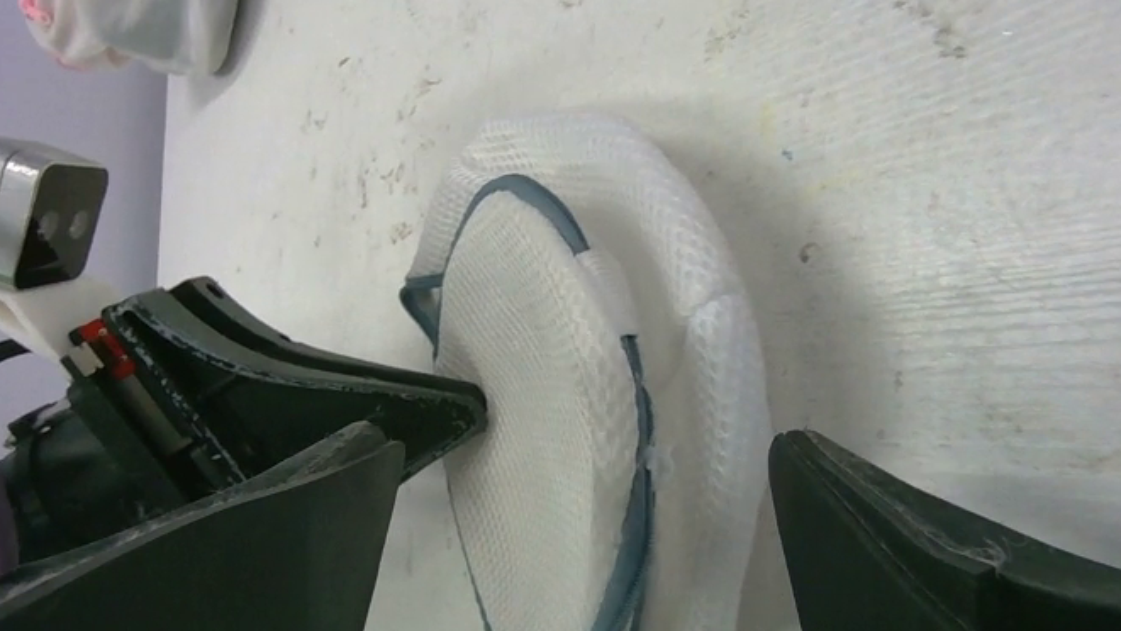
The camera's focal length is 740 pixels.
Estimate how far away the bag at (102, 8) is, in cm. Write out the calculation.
Real span ≈ 14.7 cm
Edges: (21, 8), (234, 8)
Span in pixels = 234 − 21 = 213 px
Depth = focal length × real span / span in pixels = 740 × 14.7 / 213 = 51.1 cm
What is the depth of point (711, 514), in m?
0.181
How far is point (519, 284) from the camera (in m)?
0.222
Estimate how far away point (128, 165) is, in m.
0.737
